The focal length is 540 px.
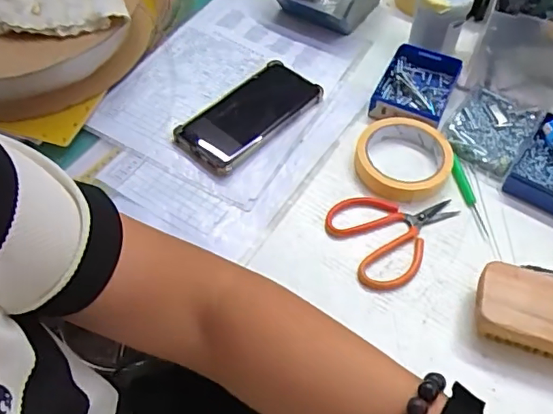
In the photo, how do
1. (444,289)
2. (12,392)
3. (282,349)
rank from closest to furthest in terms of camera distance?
(12,392) < (282,349) < (444,289)

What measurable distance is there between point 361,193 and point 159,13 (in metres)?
0.376

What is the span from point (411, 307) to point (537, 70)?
327mm

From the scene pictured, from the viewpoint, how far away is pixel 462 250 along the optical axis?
515 millimetres

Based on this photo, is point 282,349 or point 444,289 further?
point 444,289

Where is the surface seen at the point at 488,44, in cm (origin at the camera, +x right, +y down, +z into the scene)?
(23.7, -18.1, 60.7)

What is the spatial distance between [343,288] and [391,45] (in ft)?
1.211

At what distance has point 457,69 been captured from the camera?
638mm

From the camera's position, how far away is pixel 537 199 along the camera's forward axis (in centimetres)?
54.1

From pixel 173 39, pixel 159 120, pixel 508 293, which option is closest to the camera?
pixel 508 293

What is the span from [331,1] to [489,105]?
10.93 inches

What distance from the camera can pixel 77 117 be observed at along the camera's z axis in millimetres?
588

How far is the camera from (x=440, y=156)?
0.561 metres

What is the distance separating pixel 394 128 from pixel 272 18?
261 mm

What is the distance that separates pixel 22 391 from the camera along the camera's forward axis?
26.9 centimetres

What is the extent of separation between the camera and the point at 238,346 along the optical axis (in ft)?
1.147

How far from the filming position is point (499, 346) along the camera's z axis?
0.454m

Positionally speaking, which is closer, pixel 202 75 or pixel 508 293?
pixel 508 293

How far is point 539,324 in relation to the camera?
428 mm

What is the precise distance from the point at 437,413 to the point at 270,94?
16.42 inches

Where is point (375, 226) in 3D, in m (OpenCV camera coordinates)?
(0.096, 0.019, 0.528)

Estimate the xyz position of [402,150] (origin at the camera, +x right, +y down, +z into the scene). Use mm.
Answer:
(138, -61, 591)
